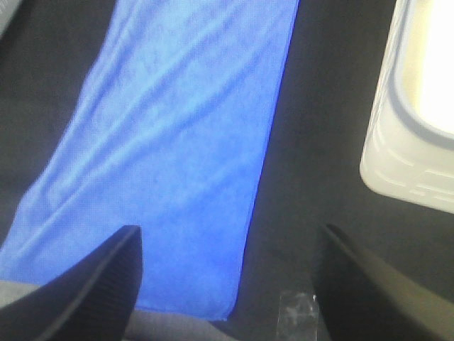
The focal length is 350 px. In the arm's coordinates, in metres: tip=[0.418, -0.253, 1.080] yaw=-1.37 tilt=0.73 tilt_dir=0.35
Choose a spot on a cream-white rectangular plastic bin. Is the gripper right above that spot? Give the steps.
Cream-white rectangular plastic bin: at (407, 161)
Where the gripper would land: (257, 279)
Error right in the picture ≈ 0.141 m
Error up in the picture ≈ 0.095 m
Picture right, in the arm's axes = (cos(yaw), sin(yaw)) = (cos(-1.37), sin(-1.37)) = (0.199, -0.980)
Picture up, in the arm's axes = (-sin(yaw), cos(yaw)) = (0.980, 0.199)
Move = error right × picture right + error up × picture up = 0.141 × (0.199, -0.980) + 0.095 × (0.980, 0.199) = (0.121, -0.119) m
Target = tip + move = (0.418, -0.253) + (0.121, -0.119) = (0.539, -0.372) m
Length of the move = √(0.121² + (-0.119)²) = 0.170 m
Lined up (within 0.02 m)? 0.170 ≥ 0.02, so no
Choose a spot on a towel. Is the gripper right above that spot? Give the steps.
Towel: at (159, 152)
Where the gripper would land: (257, 279)
Error right in the picture ≈ -0.131 m
Error up in the picture ≈ 0.169 m
Picture right, in the arm's axes = (cos(yaw), sin(yaw)) = (cos(-1.37), sin(-1.37)) = (0.199, -0.980)
Picture up, in the arm's axes = (-sin(yaw), cos(yaw)) = (0.980, 0.199)
Move = error right × picture right + error up × picture up = -0.131 × (0.199, -0.980) + 0.169 × (0.980, 0.199) = (0.140, 0.162) m
Target = tip + move = (0.418, -0.253) + (0.140, 0.162) = (0.558, -0.091) m
Length of the move = √(0.140² + 0.162²) = 0.214 m
Lined up (within 0.02 m)? 0.214 ≥ 0.02, so no
